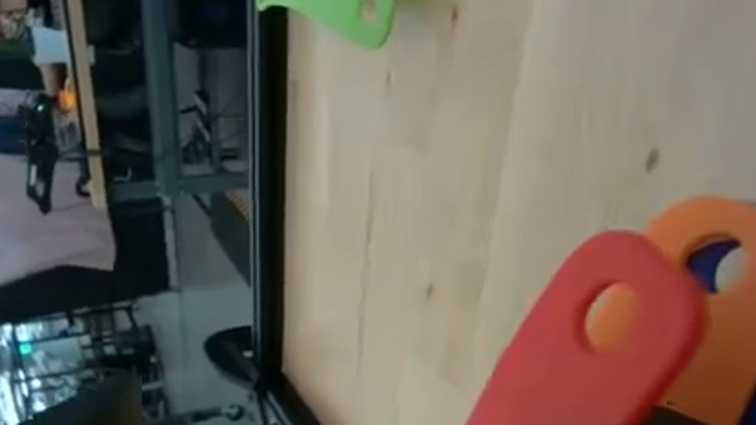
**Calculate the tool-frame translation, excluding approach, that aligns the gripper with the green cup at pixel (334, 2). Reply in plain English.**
Aligning the claw with the green cup at pixel (334, 2) in the gripper's own frame takes 0.007 meters to the right and 0.089 meters up.

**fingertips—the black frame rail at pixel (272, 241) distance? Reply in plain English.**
I'd put it at 0.323 meters.

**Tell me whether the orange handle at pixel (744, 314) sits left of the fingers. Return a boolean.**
false

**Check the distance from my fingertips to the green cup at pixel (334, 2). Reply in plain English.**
Around 0.200 meters, I'd say.

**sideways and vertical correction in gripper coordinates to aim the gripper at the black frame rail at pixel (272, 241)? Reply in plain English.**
The gripper should go 0.026 meters to the left and 0.049 meters down.

